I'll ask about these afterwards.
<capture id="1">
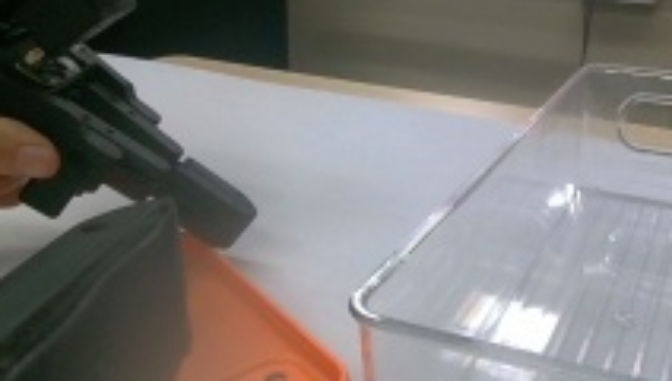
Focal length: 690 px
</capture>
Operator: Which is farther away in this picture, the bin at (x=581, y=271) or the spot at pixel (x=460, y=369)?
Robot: bin at (x=581, y=271)
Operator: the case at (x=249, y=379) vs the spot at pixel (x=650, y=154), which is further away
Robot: spot at pixel (x=650, y=154)
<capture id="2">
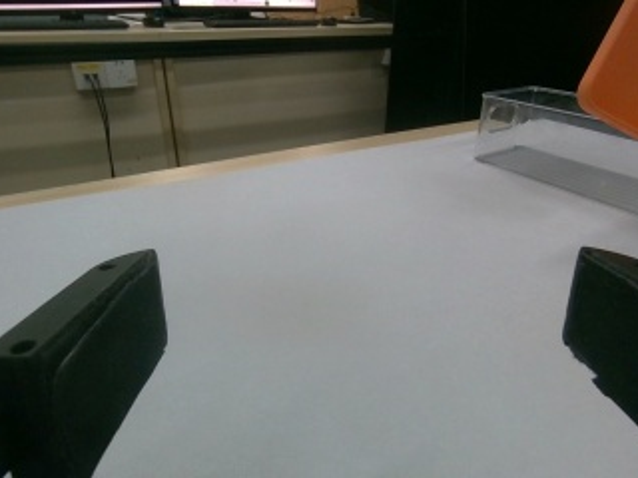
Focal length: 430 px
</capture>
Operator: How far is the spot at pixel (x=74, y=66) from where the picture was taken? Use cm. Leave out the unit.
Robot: 121.6
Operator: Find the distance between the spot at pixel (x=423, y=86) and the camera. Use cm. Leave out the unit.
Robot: 149.7
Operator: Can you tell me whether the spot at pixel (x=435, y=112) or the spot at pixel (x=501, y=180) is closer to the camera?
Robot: spot at pixel (x=501, y=180)
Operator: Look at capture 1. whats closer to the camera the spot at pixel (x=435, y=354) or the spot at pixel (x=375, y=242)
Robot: spot at pixel (x=435, y=354)
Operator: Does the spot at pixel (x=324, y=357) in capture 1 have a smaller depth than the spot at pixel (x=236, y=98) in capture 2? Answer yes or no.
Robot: Yes
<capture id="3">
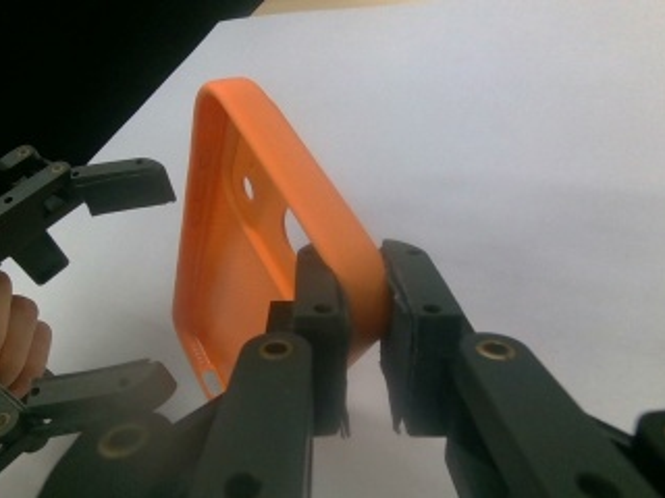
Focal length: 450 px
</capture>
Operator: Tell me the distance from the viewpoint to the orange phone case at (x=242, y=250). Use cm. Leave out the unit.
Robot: 14.9
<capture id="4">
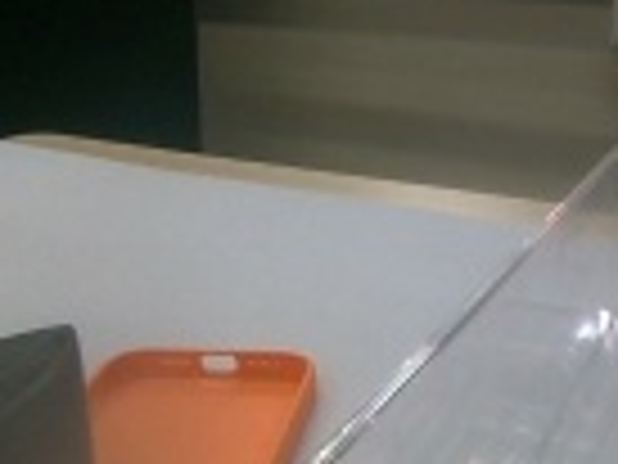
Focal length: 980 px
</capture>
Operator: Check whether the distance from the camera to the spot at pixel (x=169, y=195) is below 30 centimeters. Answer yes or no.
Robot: No
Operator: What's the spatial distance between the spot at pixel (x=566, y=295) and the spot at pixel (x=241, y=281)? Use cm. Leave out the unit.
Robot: 18.0
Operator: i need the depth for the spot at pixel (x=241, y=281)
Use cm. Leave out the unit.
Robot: 44.5
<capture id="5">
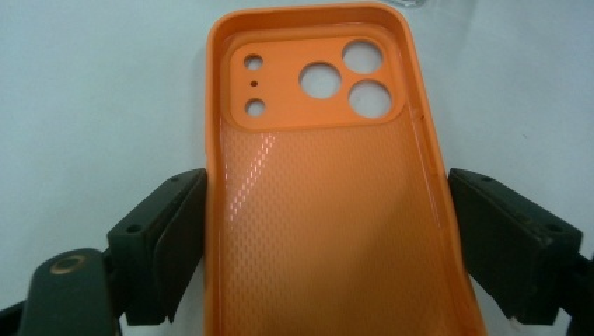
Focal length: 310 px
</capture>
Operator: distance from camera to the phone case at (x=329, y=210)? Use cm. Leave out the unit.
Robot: 9.1
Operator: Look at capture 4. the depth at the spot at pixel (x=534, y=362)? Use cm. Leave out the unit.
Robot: 27.9
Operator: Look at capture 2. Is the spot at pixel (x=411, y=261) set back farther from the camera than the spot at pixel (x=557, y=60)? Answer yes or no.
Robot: No
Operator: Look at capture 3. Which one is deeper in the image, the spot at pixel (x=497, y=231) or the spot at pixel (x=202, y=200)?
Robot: spot at pixel (x=497, y=231)
